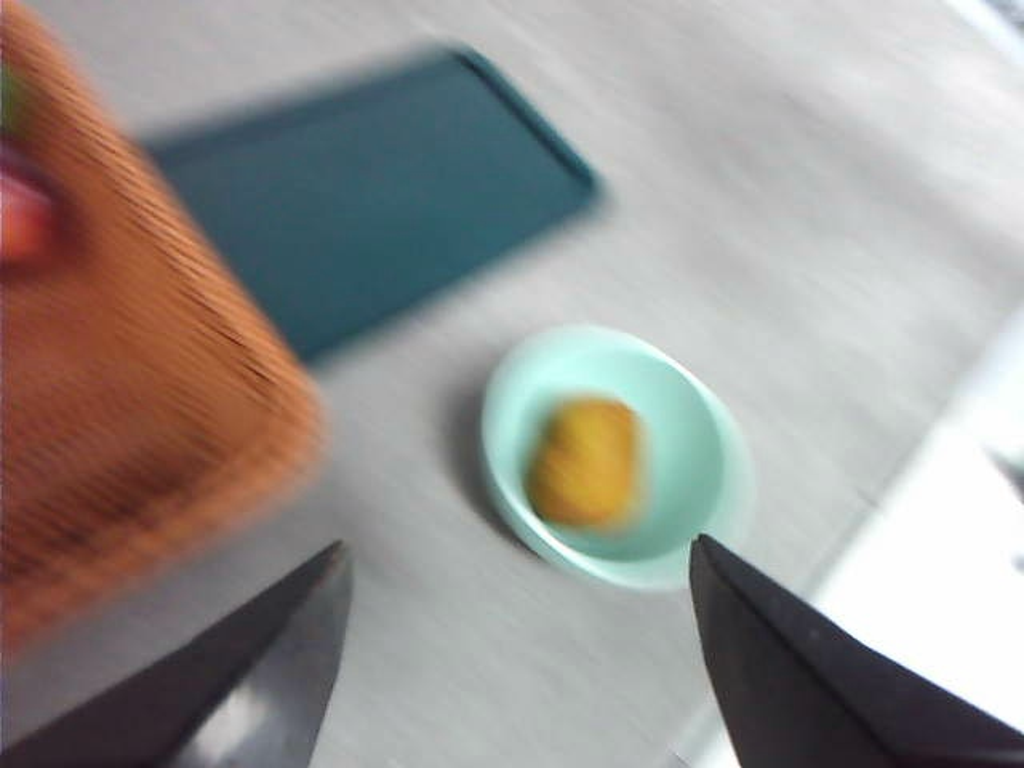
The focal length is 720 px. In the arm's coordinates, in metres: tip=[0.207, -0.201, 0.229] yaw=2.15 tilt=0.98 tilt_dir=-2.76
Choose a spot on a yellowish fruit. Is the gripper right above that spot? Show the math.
Yellowish fruit: pixel (584, 472)
Where the gripper would land: (385, 741)
Gap right in the image ≈ 0.071 m
Gap up in the image ≈ 0.104 m
Image right, in the arm's axes = (cos(yaw), sin(yaw)) = (cos(2.15), sin(2.15)) = (-0.547, 0.837)
Image up, in the arm's axes = (-sin(yaw), cos(yaw)) = (-0.837, -0.547)
Move = gap right × image right + gap up × image up = 0.071 × (-0.547, 0.837) + 0.104 × (-0.837, -0.547) = (-0.126, 0.003) m
New position = tip + move = (0.207, -0.201) + (-0.126, 0.003) = (0.081, -0.198) m
Distance to move = √((-0.126)² + 0.003²) = 0.126 m
Lined up (within 0.02 m)? 0.126 ≥ 0.02, so no
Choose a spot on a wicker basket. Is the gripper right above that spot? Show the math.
Wicker basket: pixel (162, 412)
Where the gripper would land: (385, 741)
Gap right in the image ≈ -0.110 m
Gap up in the image ≈ 0.124 m
Image right, in the arm's axes = (cos(yaw), sin(yaw)) = (cos(2.15), sin(2.15)) = (-0.547, 0.837)
Image up, in the arm's axes = (-sin(yaw), cos(yaw)) = (-0.837, -0.547)
Move = gap right × image right + gap up × image up = -0.110 × (-0.547, 0.837) + 0.124 × (-0.837, -0.547) = (-0.044, -0.160) m
New position = tip + move = (0.207, -0.201) + (-0.044, -0.160) = (0.163, -0.361) m
Distance to move = √((-0.044)² + (-0.160)²) = 0.166 m
Lined up (within 0.02 m)? 0.166 ≥ 0.02, so no
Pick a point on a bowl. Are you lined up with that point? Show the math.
Bowl: pixel (698, 476)
Where the gripper would land: (385, 741)
Gap right in the image ≈ 0.136 m
Gap up in the image ≈ 0.117 m
Image right, in the arm's axes = (cos(yaw), sin(yaw)) = (cos(2.15), sin(2.15)) = (-0.547, 0.837)
Image up, in the arm's axes = (-sin(yaw), cos(yaw)) = (-0.837, -0.547)
Move = gap right × image right + gap up × image up = 0.136 × (-0.547, 0.837) + 0.117 × (-0.837, -0.547) = (-0.172, 0.050) m
New position = tip + move = (0.207, -0.201) + (-0.172, 0.050) = (0.035, -0.151) m
Distance to move = √((-0.172)² + 0.050²) = 0.179 m
Lined up (within 0.02 m)? 0.179 ≥ 0.02, so no
